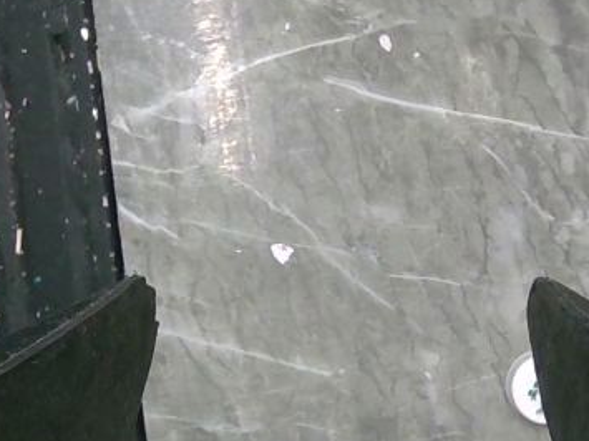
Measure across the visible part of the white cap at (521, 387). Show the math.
Actual size ≈ 2.4 cm
Edge pixels: (516, 360), (528, 419)
Size in the image = √((528 - 516)² + (419 - 360)²) = 60 px
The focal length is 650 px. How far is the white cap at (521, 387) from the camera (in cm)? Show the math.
Distance = focal length × actual size / size in the image = 650 × 2.4 / 60 = 26.0 cm
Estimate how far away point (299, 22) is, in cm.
30.0
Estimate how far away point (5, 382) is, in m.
0.089
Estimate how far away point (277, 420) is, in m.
0.287
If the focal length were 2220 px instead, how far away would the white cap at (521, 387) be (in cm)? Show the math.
Distance = focal length × actual size / size in the image = 2220 × 2.4 / 60 = 88.8 cm
